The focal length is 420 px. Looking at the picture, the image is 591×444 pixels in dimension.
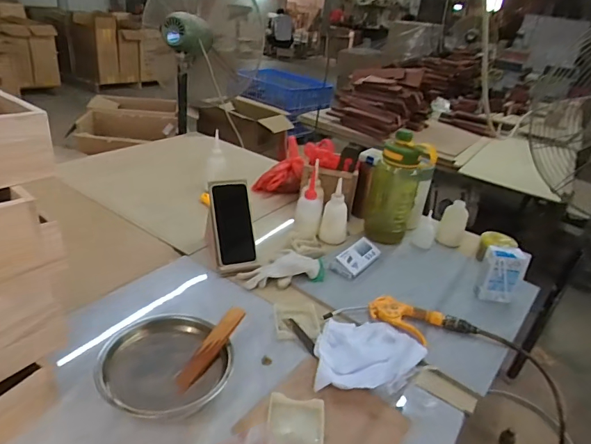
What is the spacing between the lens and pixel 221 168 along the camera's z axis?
48.14 inches

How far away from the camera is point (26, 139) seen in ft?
1.272

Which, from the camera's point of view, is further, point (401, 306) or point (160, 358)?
point (401, 306)

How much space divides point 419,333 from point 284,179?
0.627 m

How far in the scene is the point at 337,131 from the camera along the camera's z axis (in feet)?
7.591

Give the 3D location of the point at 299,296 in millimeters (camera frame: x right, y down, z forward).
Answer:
(7, 144, 821)

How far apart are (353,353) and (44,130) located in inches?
20.08

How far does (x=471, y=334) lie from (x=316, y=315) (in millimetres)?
287

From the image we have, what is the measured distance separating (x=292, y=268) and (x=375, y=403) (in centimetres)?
32.2

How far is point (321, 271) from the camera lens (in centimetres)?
88.0

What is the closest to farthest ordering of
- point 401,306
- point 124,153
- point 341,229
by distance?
point 401,306 → point 341,229 → point 124,153

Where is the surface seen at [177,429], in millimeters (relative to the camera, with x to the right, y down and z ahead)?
(-152, 266, 541)

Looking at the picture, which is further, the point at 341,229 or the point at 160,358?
the point at 341,229

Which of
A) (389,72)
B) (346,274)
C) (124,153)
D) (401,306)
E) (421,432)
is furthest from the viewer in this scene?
(389,72)

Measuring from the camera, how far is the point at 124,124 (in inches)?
94.98

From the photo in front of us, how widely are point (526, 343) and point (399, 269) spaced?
115.5 cm

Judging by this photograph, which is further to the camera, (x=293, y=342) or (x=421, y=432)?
(x=293, y=342)

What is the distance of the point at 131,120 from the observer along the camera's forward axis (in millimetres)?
2413

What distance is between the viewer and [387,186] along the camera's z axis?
1.049 m

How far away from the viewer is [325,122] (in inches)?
91.20

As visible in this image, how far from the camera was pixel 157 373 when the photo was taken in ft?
1.871

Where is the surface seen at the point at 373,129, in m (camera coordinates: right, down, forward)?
(0.401, -0.475, 2.156)

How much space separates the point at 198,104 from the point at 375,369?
84.12 inches
